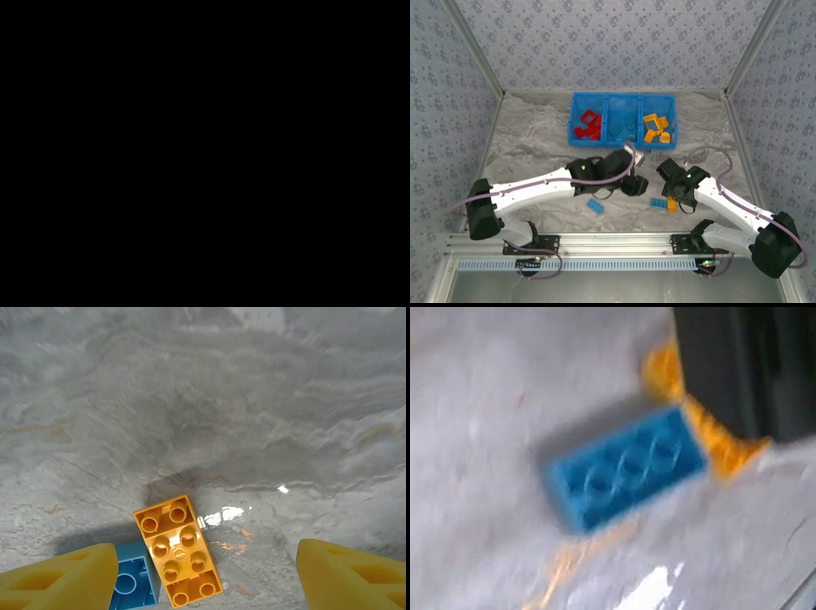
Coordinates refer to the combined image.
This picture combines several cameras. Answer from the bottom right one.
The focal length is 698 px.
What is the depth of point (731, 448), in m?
0.30
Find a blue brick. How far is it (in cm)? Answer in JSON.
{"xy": [623, 465], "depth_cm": 28.4}
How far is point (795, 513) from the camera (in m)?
0.33
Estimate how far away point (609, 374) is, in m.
0.31
